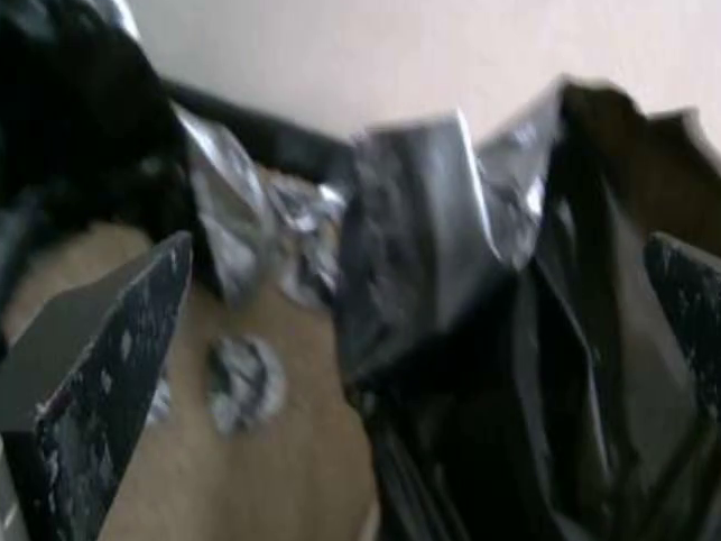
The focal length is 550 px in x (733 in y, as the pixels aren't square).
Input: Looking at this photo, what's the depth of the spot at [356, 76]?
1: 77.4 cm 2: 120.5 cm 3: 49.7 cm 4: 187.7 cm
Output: 3: 49.7 cm
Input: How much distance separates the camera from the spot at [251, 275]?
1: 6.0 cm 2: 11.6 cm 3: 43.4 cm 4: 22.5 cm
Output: 3: 43.4 cm
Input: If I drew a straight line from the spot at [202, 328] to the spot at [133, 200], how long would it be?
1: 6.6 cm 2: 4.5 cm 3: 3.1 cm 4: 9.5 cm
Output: 4: 9.5 cm
